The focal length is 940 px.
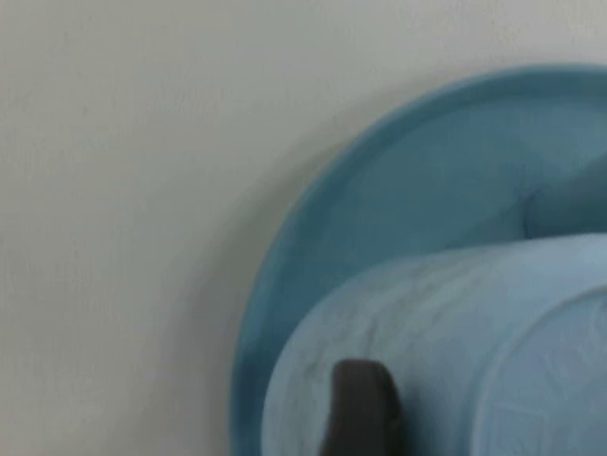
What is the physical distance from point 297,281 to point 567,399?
0.579ft

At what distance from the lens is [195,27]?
29.7 cm

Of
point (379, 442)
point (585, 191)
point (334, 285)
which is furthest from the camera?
point (334, 285)

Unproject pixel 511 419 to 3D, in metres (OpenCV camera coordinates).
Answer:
(0.021, 0.020, 0.100)

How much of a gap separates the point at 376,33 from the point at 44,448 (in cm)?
16.1

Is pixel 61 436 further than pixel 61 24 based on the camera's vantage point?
No

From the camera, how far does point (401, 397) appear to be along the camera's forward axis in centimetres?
11.3

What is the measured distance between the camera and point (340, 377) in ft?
0.361

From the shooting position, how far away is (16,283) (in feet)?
0.898

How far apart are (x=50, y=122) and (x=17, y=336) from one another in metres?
0.066

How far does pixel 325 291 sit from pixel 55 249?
81 millimetres

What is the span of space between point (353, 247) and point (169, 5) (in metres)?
0.098

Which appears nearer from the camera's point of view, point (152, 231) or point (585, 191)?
point (585, 191)

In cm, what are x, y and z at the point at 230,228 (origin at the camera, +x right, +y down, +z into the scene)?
(-2.2, 0.0, 28.2)

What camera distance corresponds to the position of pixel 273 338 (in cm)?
27.0

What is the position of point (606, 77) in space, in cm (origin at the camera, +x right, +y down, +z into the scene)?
(9.3, -4.6, 29.4)

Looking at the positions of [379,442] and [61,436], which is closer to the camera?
[379,442]

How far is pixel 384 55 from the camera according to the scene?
0.300 meters

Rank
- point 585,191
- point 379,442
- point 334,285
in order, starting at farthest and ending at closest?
point 334,285, point 585,191, point 379,442

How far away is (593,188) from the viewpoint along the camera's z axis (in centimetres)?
24.3

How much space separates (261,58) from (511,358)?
0.691 ft

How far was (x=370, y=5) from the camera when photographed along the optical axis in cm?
30.4

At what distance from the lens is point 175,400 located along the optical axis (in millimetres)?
269
